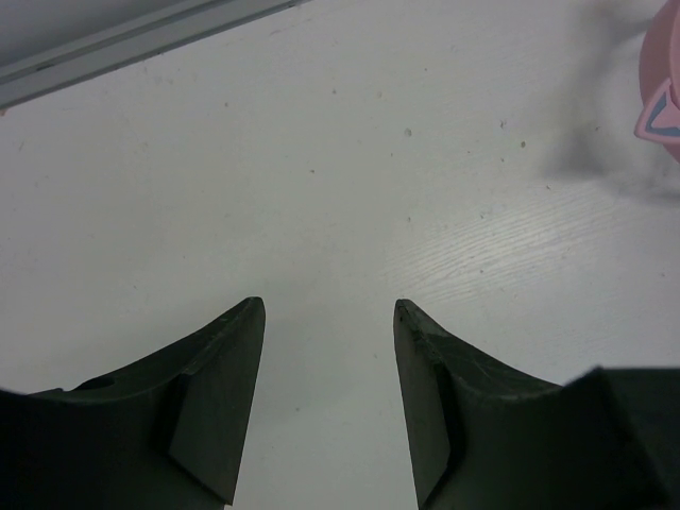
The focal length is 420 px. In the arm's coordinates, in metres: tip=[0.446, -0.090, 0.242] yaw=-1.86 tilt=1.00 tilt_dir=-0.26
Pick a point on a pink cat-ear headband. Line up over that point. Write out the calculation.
Pink cat-ear headband: pixel (657, 126)
Spot straight below the gripper: (349, 306)
Gap right in the image ≈ 0.242 m
Gap up in the image ≈ 0.137 m
Image right, in the arm's axes = (cos(yaw), sin(yaw)) = (cos(-1.86), sin(-1.86)) = (-0.285, -0.958)
Image up, in the arm's axes = (-sin(yaw), cos(yaw)) = (0.958, -0.285)
Move = gap right · image right + gap up · image up = 0.242 · (-0.285, -0.958) + 0.137 · (0.958, -0.285) = (0.062, -0.271) m
Goal = tip + move = (0.446, -0.090) + (0.062, -0.271) = (0.508, -0.361) m
Distance to move = √(0.062² + (-0.271)²) = 0.278 m
Lined up before moving (within 0.02 m)? 0.278 ≥ 0.02, so no
